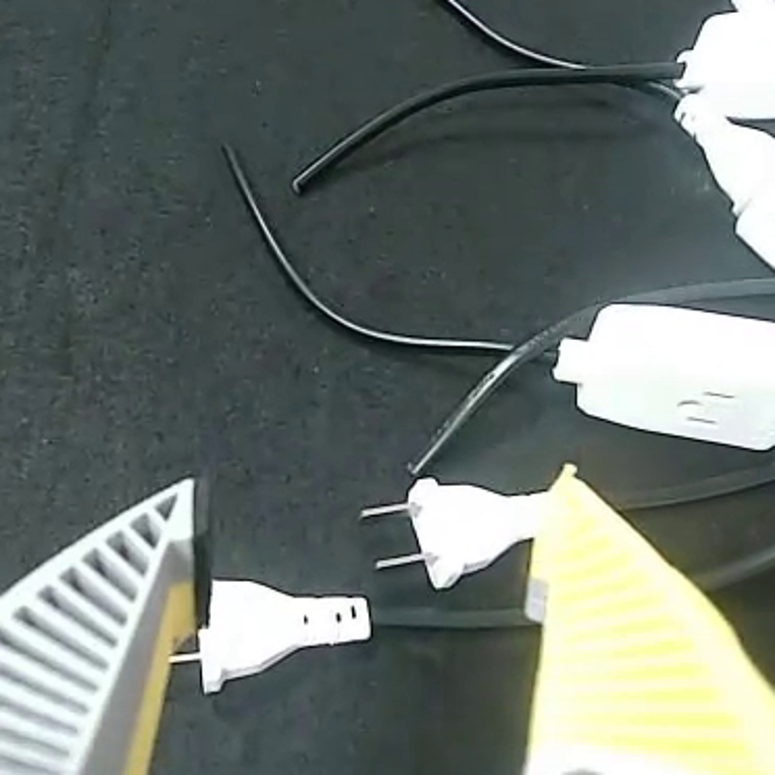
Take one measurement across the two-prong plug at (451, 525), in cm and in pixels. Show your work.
Actual span ~ 2.5 cm
Endpoints: (443, 591), (457, 484)
Span in pixels = sqrt((457 - 443)**2 + (591 - 484)**2) = 108 px
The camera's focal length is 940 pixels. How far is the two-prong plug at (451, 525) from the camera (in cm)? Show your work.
Depth = focal length * actual span / span in pixels = 940 * 2.5 / 108 = 21.8 cm
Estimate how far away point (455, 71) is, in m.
0.30
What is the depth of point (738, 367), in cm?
21.9
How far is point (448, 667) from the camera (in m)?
0.21
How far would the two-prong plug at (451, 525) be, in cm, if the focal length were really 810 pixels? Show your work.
Depth = focal length * actual span / span in pixels = 810 * 2.5 / 108 = 18.8 cm
